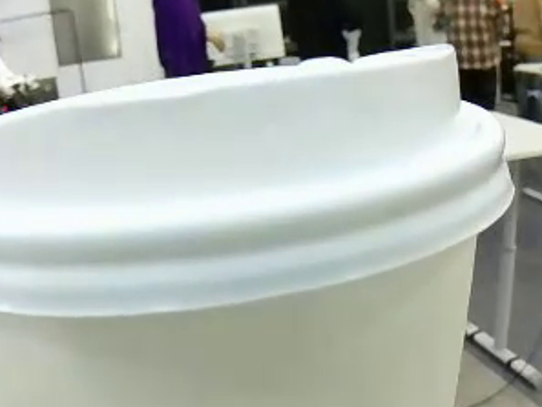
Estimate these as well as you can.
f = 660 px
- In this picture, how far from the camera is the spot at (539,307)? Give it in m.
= 2.739
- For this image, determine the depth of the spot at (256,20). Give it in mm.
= 5002
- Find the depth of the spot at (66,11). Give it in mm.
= 5870
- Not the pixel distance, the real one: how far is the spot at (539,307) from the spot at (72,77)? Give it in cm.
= 476.8
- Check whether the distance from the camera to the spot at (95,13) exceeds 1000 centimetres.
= Nope
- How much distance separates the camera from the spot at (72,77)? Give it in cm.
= 602.3
